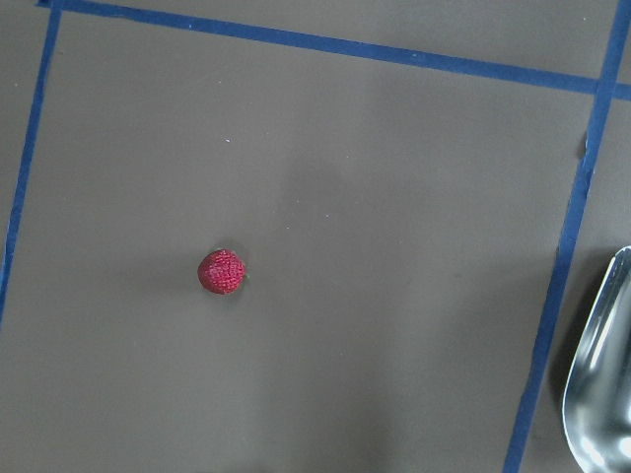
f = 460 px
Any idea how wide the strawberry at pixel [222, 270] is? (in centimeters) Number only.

3

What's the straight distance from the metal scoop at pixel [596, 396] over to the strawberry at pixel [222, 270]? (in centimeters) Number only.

25

